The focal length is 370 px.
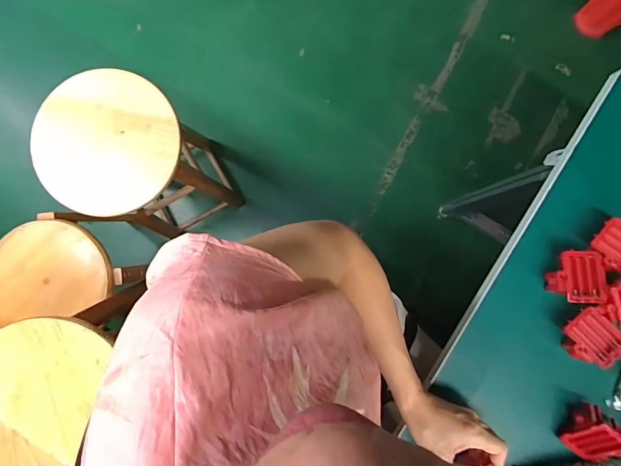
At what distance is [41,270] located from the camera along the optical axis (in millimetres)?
805

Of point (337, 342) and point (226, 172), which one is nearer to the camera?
point (337, 342)

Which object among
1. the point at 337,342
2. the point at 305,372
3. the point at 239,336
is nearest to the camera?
the point at 239,336

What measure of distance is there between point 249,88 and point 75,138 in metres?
0.72

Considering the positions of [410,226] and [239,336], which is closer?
[239,336]

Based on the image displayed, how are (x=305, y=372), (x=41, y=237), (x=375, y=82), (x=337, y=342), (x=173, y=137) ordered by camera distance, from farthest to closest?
1. (x=375, y=82)
2. (x=41, y=237)
3. (x=173, y=137)
4. (x=337, y=342)
5. (x=305, y=372)

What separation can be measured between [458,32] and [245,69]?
0.73 meters

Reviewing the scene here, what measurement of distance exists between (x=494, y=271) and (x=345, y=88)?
88.6 cm

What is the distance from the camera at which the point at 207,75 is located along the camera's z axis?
1307mm

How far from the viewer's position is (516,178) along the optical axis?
2.609 ft

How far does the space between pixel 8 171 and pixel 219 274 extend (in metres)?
1.88

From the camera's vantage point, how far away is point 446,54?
1.24 meters

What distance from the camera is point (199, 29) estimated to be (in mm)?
1295

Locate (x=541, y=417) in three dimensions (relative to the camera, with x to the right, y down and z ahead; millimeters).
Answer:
(323, 259, 513)

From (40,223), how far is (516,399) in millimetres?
962

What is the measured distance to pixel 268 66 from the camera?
1.28 meters

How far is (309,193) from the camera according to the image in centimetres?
125.1

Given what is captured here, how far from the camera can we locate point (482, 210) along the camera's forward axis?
3.524 ft

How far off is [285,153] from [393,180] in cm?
38.2

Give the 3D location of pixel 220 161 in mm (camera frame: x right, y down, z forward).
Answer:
(-306, -242, 1245)

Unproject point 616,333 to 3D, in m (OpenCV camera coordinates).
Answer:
(0.397, 0.130, 0.477)

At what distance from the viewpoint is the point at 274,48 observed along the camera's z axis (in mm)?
1277

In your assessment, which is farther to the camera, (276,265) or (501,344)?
(501,344)
